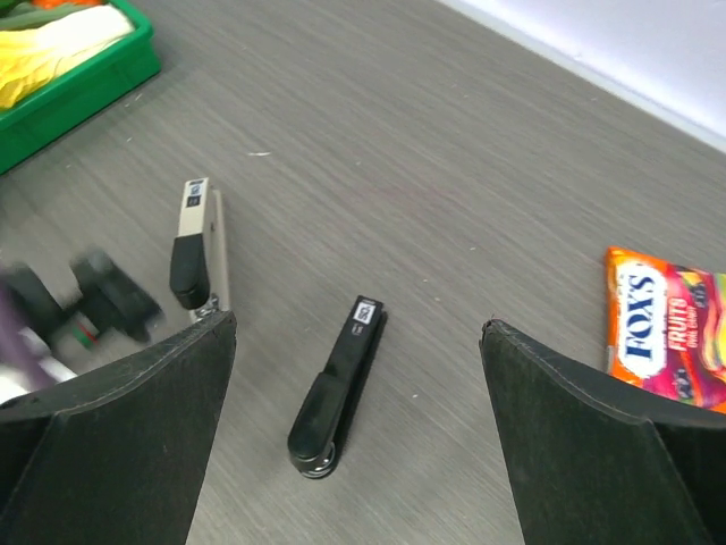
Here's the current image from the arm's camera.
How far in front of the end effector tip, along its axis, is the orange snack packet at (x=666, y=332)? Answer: approx. 11.2cm
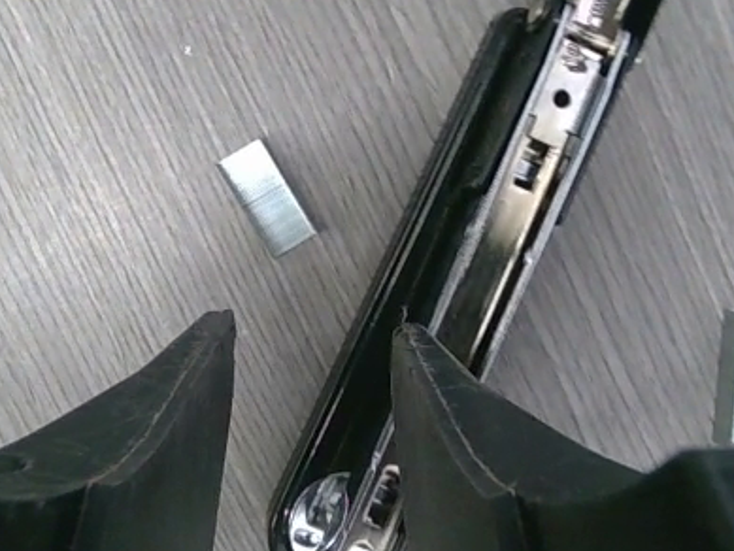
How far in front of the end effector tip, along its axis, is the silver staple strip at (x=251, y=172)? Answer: approx. 4.8cm
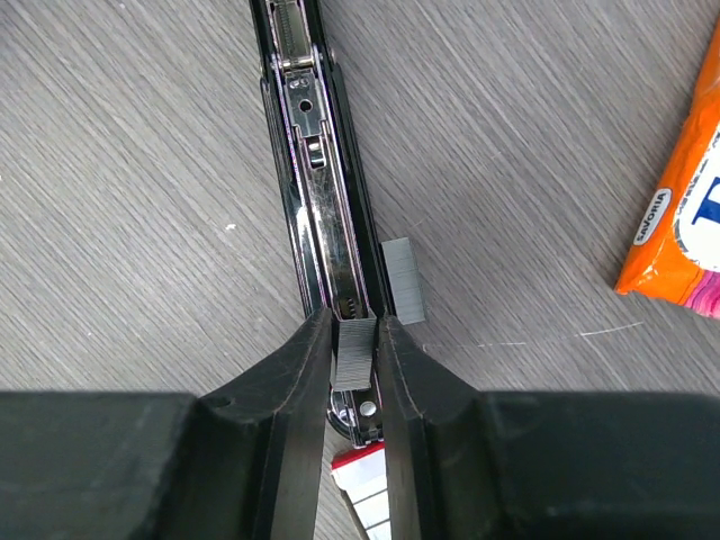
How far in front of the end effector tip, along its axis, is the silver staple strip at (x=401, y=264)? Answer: approx. 3.6cm
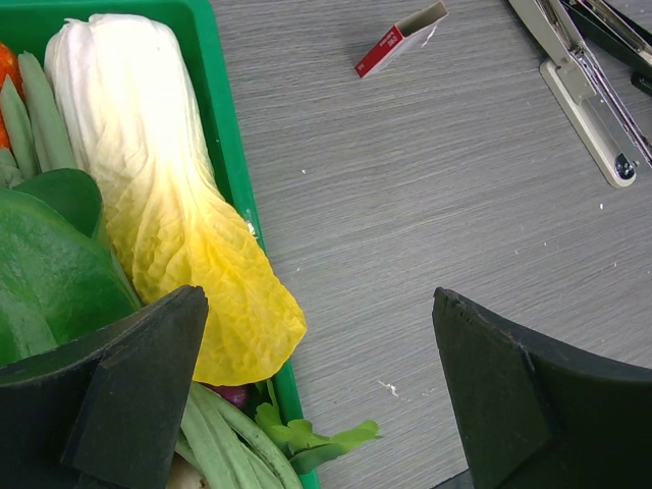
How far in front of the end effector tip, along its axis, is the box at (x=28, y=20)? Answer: approx. 13.2cm
